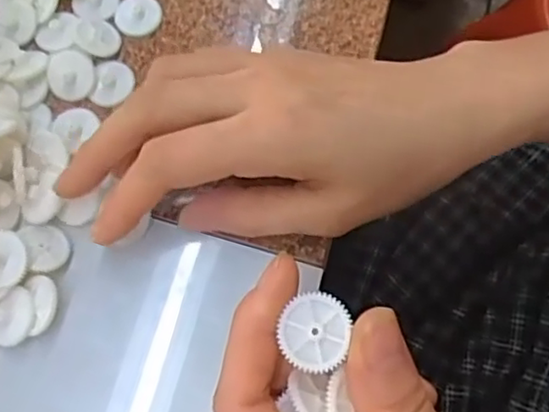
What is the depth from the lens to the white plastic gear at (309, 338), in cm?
18.8
